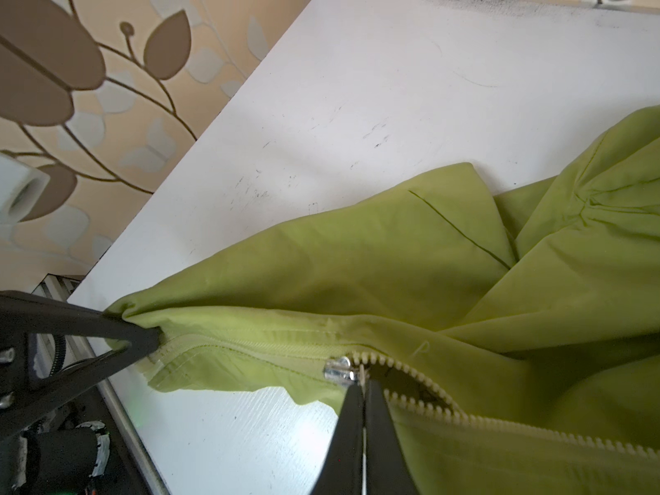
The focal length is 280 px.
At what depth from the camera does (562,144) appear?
26.1cm

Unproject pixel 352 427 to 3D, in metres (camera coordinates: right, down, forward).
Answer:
(0.006, 0.043, 0.072)

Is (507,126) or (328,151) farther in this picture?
(328,151)

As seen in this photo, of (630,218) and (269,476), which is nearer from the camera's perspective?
(630,218)

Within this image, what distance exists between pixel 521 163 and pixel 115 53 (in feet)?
1.906

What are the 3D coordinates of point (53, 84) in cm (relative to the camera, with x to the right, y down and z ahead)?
(-37.3, -20.9, 42.6)

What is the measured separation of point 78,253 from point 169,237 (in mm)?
220

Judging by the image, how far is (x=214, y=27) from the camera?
20.40 inches

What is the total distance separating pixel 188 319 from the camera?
0.633ft

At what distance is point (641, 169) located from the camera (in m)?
0.146

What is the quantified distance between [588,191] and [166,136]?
62.7 cm

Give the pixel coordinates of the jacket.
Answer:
(344, 257)

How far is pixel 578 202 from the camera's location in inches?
7.15

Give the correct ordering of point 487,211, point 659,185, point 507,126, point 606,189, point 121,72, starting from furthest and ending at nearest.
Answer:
point 121,72 > point 507,126 > point 487,211 > point 606,189 > point 659,185

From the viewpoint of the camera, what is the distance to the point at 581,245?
0.570ft

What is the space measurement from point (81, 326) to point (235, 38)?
1.802 feet

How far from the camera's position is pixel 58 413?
0.385 meters

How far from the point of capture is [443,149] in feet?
1.035
